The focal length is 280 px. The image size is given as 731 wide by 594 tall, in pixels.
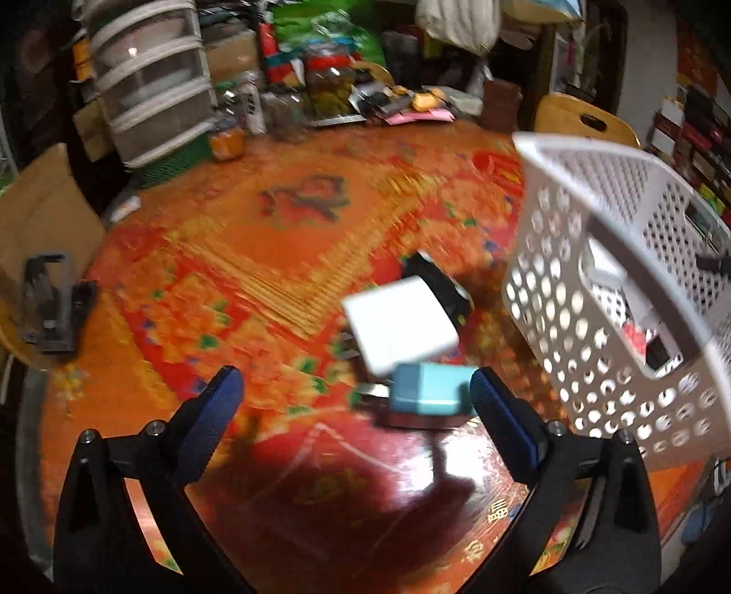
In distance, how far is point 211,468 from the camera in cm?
14.5

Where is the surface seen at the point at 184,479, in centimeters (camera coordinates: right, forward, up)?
(-5.0, 5.5, -5.5)

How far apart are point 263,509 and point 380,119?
1.980 feet

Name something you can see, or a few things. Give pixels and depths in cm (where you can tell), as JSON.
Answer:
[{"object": "black clamp", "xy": [53, 301]}, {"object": "light blue charger", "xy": [430, 390], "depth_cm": 12.9}, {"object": "white perforated basket", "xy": [593, 293], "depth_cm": 10.3}, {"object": "white charger", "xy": [400, 326], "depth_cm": 16.8}]

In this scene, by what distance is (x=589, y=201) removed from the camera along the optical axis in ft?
0.276

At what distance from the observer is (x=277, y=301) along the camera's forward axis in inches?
9.32

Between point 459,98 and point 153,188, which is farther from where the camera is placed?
point 459,98

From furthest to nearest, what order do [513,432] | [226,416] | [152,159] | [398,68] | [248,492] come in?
[398,68], [152,159], [248,492], [226,416], [513,432]

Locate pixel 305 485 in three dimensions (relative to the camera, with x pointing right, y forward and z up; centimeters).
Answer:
(-3.2, 14.1, -12.3)

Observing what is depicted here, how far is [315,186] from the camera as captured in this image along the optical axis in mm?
357

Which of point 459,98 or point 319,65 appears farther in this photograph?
point 459,98

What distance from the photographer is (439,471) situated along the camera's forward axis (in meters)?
0.141

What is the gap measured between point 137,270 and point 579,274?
0.436m

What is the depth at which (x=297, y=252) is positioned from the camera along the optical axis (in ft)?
0.899

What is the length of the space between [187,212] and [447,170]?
393 mm

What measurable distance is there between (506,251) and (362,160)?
10.26 inches

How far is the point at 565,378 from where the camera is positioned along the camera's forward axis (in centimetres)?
13.3

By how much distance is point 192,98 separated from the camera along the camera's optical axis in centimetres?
40.2
